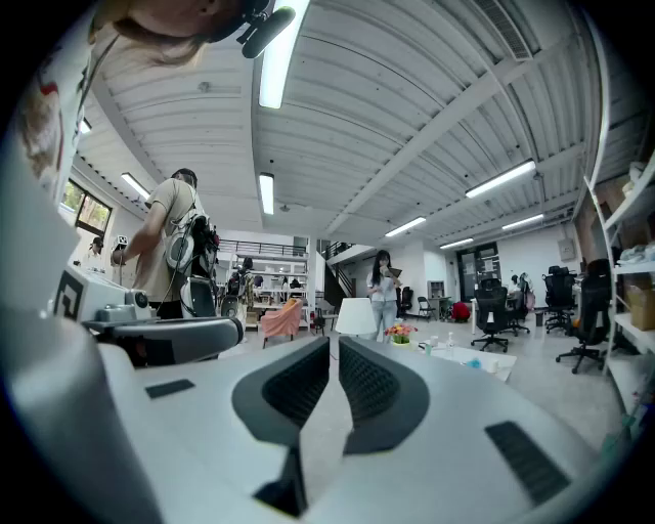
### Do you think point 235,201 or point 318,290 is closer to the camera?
Point 235,201

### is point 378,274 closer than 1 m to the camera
No

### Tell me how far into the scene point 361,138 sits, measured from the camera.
1.75 m

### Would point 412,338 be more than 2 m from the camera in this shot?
Yes

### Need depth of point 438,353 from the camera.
1.25 m

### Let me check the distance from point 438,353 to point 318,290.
6.00 m

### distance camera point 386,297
2.09 m

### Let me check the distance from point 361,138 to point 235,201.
2.97 m

